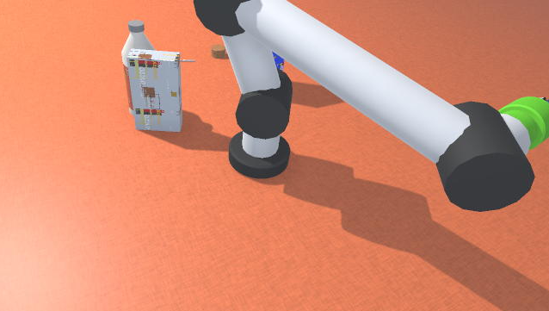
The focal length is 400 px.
[request] From this vantage point, how far off is pixel (175, 76) (centimetres)? Format: JSON
[reply] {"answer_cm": 75.8}
[request] How far does the camera sit from the box located at (156, 90) (centimetres)? Format: JSON
[reply] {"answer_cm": 77.6}
[request] From this vantage point, how far off is pixel (518, 64) (centimetres)? Format: JSON
[reply] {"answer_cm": 131.5}
[request] Tell me which of pixel (243, 156) and pixel (489, 158) sits nearer to the lens. Format: JSON
[reply] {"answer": "pixel (489, 158)"}
[request] Work out how far pixel (17, 235) is from the camera's viewpoint. Measure in centimetres. Format: JSON
[reply] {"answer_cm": 61.6}
[request] Which of pixel (218, 96) and pixel (499, 123) is the camera farther from? Format: JSON
[reply] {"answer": "pixel (218, 96)"}
